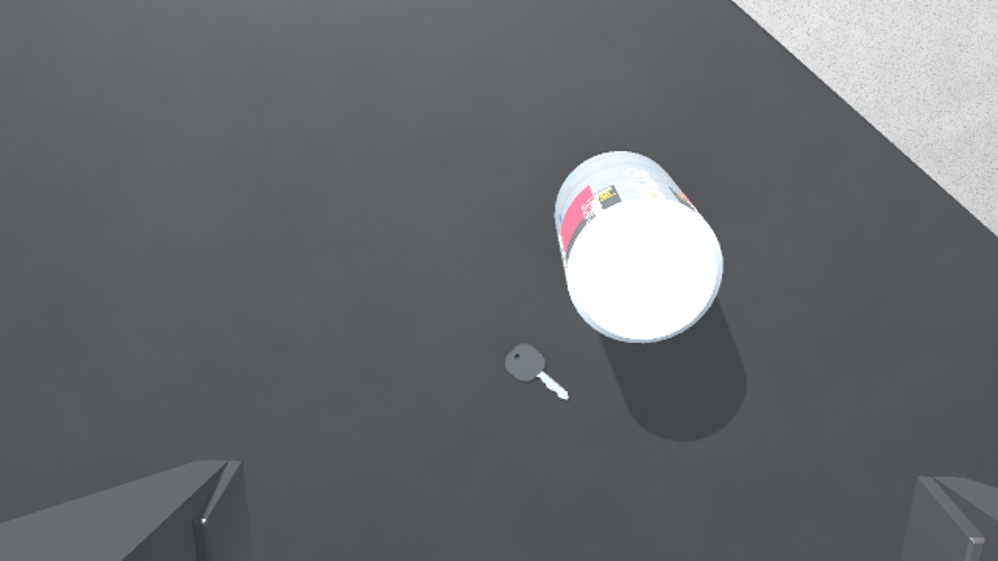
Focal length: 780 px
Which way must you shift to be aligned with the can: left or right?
Right
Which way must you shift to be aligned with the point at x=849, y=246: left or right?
Right
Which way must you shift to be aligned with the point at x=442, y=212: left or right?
Left
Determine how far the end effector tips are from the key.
0.382 metres
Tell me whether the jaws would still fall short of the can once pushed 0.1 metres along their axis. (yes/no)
Yes
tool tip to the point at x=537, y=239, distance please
0.359 metres
